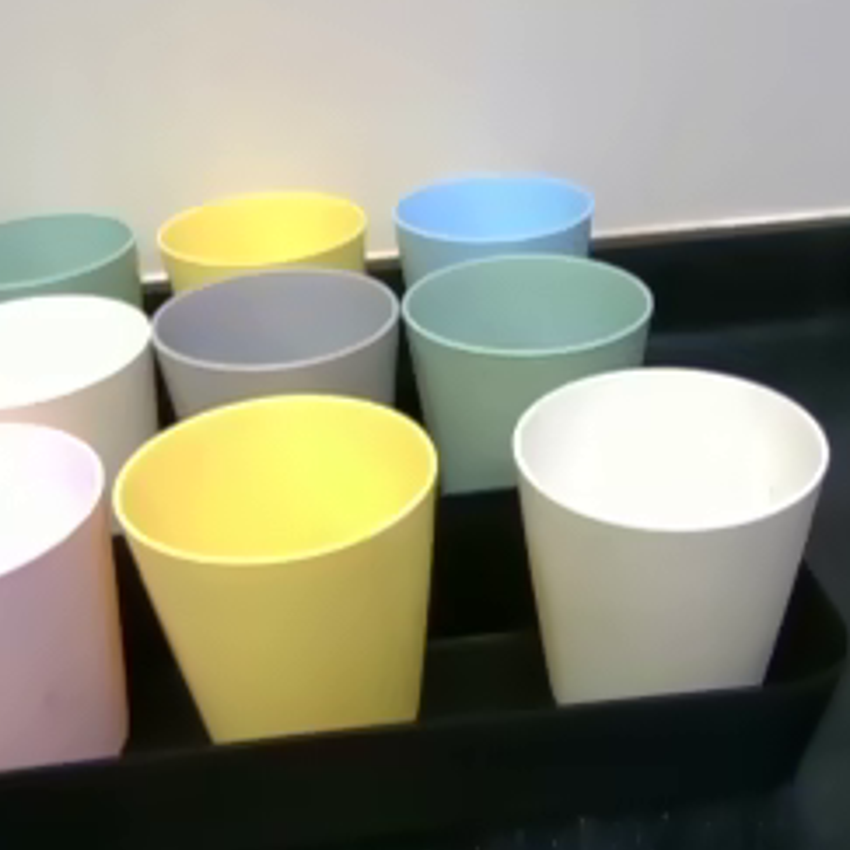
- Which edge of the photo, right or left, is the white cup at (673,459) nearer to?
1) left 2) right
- 2
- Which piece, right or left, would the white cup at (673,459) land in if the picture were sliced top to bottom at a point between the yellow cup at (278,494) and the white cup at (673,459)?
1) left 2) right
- 2
